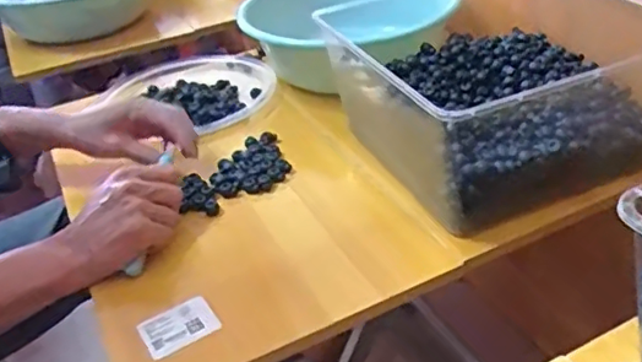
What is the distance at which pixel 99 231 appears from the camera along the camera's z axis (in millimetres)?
642

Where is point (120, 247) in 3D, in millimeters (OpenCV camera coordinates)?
(-180, 59, 629)

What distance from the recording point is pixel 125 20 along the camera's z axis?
1.31 metres

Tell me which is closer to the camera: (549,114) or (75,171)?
(549,114)

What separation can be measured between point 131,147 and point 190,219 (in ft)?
0.47

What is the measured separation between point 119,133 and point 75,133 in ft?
0.16

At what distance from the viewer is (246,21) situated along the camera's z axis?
0.93 meters

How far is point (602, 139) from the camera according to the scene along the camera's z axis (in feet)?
2.09

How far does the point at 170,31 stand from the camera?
4.050 ft

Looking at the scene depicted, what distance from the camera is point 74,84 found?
56.55 inches

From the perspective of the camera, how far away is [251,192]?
73.8 cm

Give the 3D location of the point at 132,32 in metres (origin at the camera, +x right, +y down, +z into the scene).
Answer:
(-0.348, -0.275, 1.285)

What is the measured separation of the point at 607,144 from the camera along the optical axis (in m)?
0.64

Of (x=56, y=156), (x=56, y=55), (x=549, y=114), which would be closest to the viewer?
(x=549, y=114)

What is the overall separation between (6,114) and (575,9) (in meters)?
0.67

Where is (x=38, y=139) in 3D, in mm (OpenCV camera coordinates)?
(-318, -47, 791)

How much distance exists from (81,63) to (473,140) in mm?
793

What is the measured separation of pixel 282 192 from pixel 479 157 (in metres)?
0.23

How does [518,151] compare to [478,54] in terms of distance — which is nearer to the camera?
[518,151]

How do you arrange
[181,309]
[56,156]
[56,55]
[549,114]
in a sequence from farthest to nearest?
[56,55] → [56,156] → [549,114] → [181,309]

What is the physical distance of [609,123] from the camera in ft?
2.13

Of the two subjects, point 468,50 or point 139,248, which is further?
point 468,50

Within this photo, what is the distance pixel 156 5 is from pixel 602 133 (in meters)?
0.99
